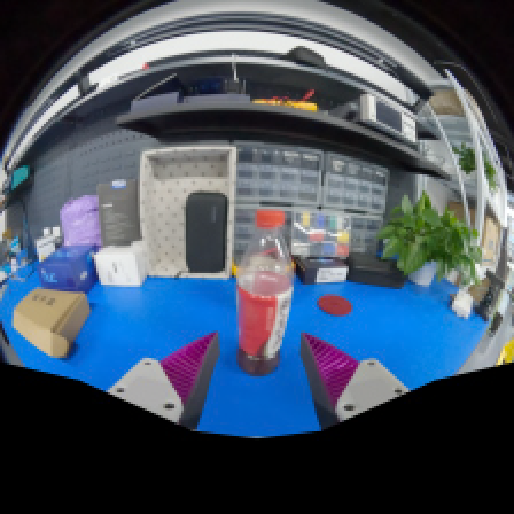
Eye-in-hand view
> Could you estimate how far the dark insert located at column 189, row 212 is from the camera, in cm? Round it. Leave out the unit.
47
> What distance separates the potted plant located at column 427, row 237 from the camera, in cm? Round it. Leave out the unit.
40
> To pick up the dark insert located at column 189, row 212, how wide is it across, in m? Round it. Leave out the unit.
0.10
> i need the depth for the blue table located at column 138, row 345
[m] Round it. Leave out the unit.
0.28
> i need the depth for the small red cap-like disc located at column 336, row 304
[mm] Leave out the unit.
451
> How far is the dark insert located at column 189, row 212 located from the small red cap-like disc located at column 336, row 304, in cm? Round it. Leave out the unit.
43
